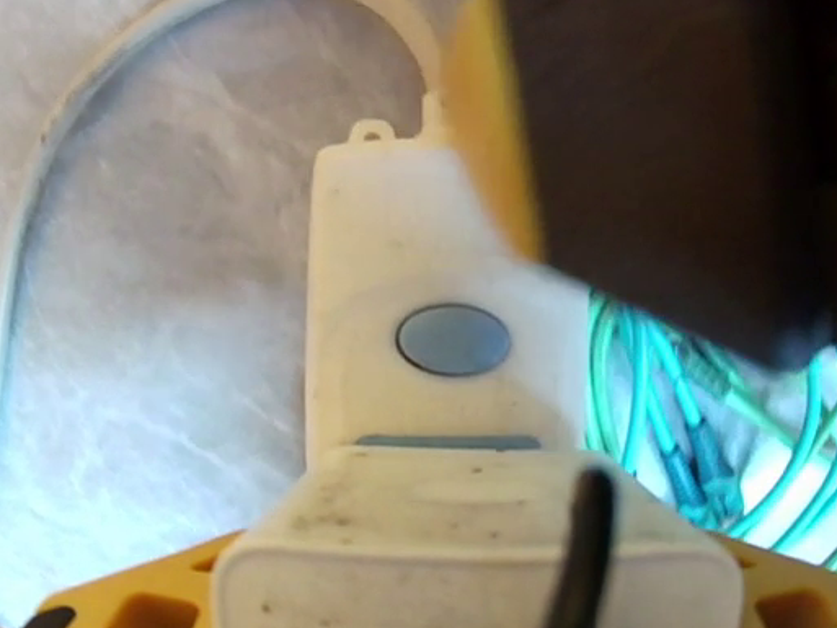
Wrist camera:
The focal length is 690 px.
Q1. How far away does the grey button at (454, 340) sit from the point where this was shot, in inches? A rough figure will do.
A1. 4 in

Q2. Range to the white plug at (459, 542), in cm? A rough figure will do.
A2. 6 cm

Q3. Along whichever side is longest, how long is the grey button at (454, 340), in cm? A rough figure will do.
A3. 2 cm

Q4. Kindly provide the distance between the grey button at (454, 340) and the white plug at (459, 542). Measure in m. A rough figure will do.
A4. 0.05 m

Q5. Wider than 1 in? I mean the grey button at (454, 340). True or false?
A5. false

